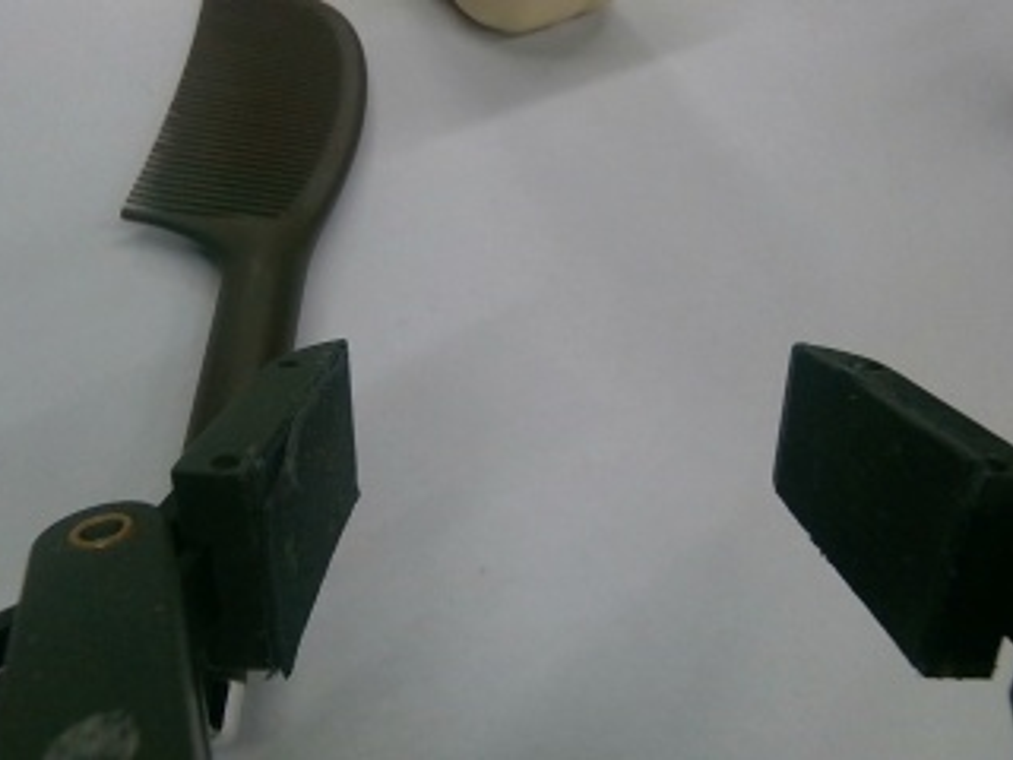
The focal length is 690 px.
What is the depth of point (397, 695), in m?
0.14
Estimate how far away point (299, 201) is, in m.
0.18
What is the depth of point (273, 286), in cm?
16.0
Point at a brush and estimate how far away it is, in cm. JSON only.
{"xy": [239, 185], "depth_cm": 17.6}
